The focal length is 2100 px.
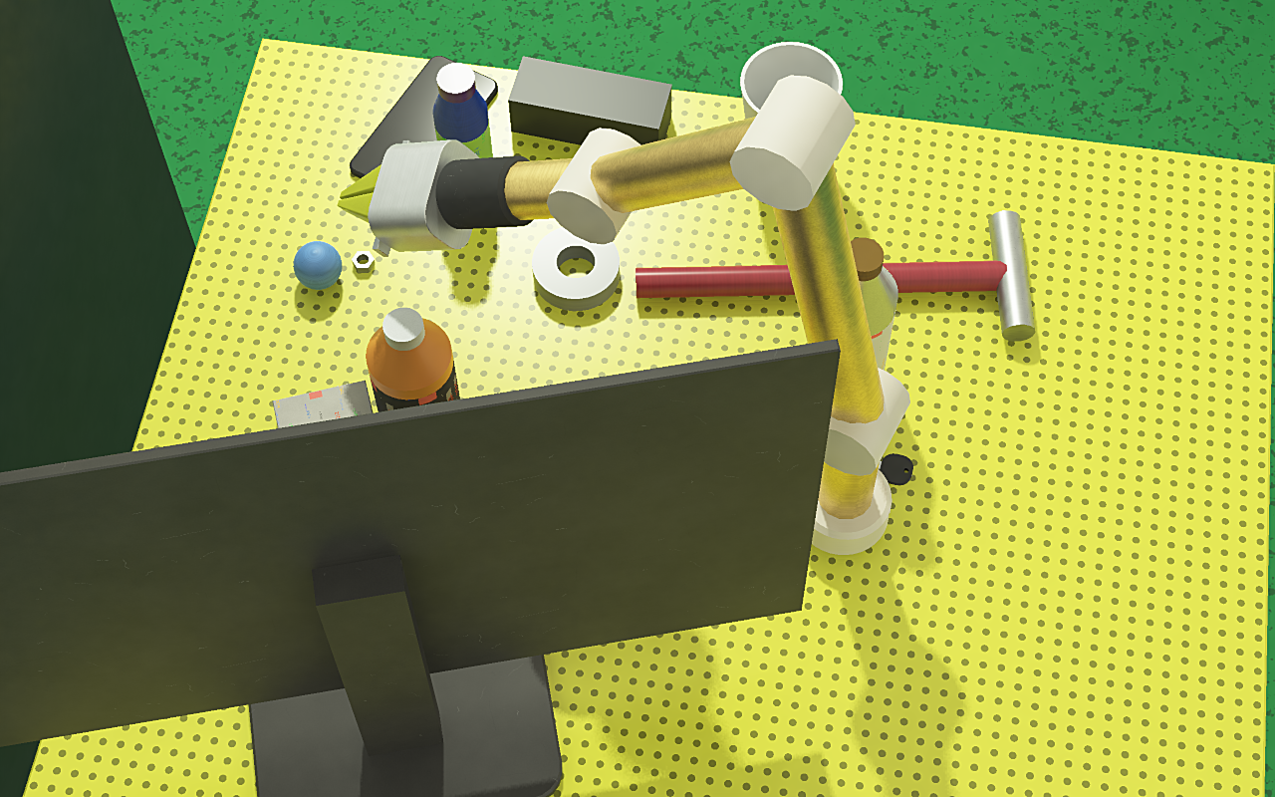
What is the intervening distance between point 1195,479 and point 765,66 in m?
0.48

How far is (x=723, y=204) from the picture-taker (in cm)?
176.8

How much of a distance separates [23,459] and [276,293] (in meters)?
0.28

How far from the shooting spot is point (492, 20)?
288.1 cm

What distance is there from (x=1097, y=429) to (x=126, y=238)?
3.048ft

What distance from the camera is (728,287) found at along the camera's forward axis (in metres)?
1.70

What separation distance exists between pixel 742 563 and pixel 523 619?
154 millimetres

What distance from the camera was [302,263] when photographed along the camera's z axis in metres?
1.70

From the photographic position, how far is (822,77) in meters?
1.73

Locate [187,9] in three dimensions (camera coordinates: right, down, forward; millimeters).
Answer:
(-621, -537, 2895)

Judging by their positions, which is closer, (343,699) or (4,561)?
(4,561)

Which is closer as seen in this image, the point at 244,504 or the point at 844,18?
the point at 244,504

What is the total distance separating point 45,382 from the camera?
6.022ft

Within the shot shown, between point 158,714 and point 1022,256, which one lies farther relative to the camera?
point 1022,256

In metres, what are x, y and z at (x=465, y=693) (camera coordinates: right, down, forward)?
(-0.127, 0.217, 1.545)

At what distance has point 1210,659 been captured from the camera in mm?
1564

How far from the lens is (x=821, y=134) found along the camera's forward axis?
4.052 ft
